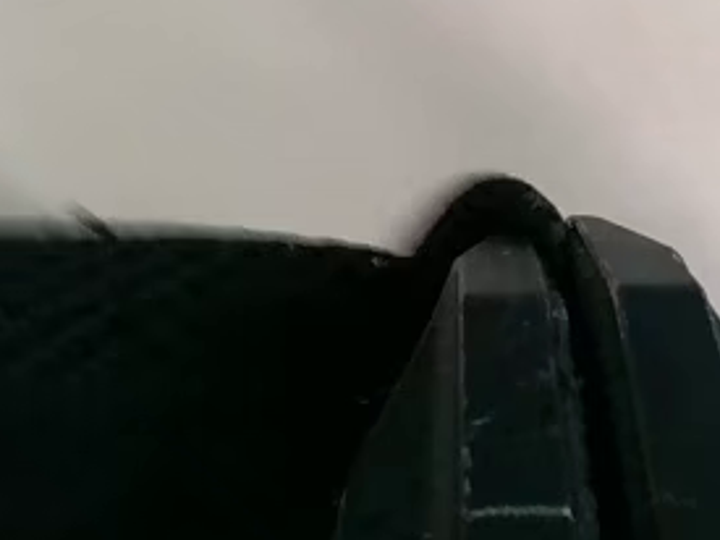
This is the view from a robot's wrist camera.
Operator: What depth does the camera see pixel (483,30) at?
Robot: It's about 13.0 inches away.
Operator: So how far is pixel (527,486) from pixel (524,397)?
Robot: The distance is about 0.3 inches.
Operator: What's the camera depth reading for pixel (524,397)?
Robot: About 2.6 inches.
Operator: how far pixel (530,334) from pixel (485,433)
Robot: It's about 0.4 inches.
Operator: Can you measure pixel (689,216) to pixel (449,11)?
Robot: Approximately 4.3 inches.
